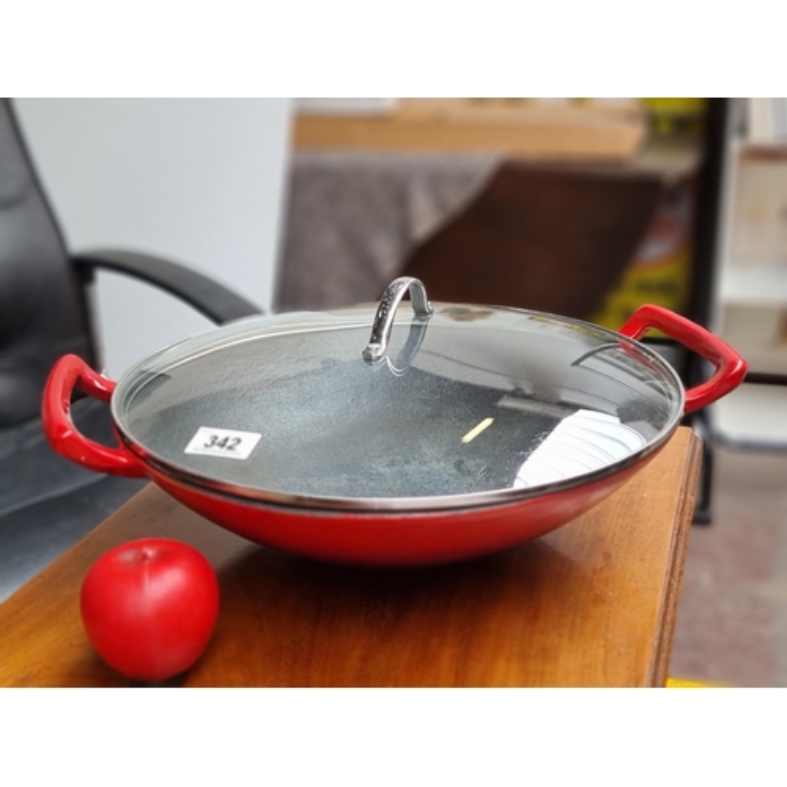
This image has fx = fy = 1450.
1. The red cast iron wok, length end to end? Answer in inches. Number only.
17.7
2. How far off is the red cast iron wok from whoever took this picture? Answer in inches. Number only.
37.1
